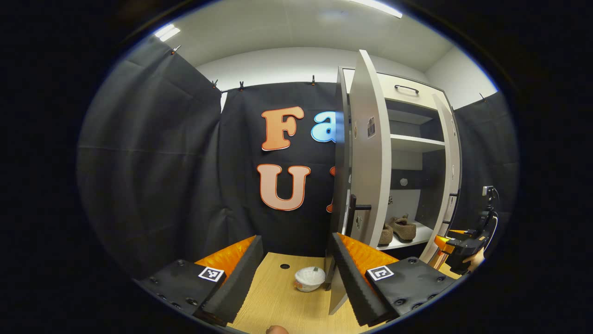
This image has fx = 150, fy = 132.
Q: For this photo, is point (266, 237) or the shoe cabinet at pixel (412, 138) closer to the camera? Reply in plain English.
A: Should be the shoe cabinet at pixel (412, 138).
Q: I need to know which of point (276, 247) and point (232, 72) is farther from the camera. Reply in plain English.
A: Looks like point (232, 72).
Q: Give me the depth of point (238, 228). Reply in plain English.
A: I'd estimate 81.7 cm.
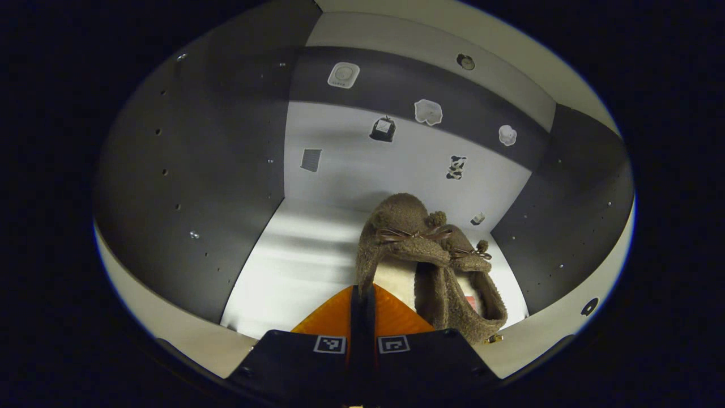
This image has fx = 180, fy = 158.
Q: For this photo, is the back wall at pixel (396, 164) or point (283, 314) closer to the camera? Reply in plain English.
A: Should be point (283, 314).
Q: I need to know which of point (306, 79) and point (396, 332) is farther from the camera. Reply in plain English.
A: Looks like point (306, 79).
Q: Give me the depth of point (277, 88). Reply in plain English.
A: I'd estimate 15.5 cm.
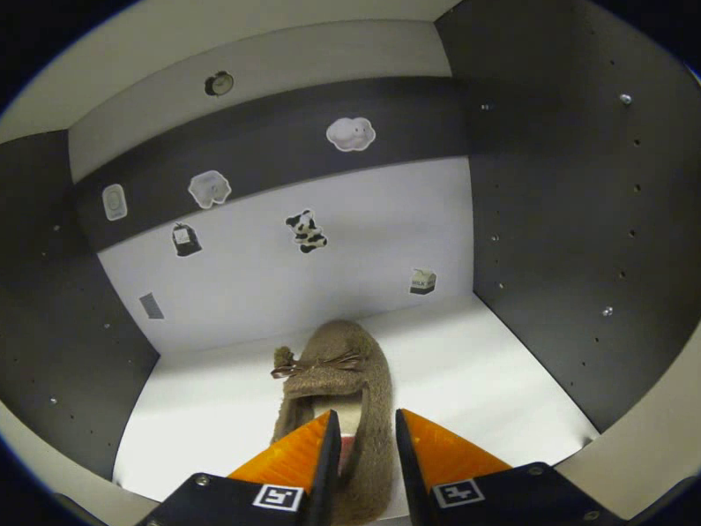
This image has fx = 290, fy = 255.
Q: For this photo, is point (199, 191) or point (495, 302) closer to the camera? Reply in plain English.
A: Should be point (199, 191).
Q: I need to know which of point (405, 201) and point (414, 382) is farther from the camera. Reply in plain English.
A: Looks like point (405, 201).
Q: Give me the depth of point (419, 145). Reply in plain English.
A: I'd estimate 29.0 cm.
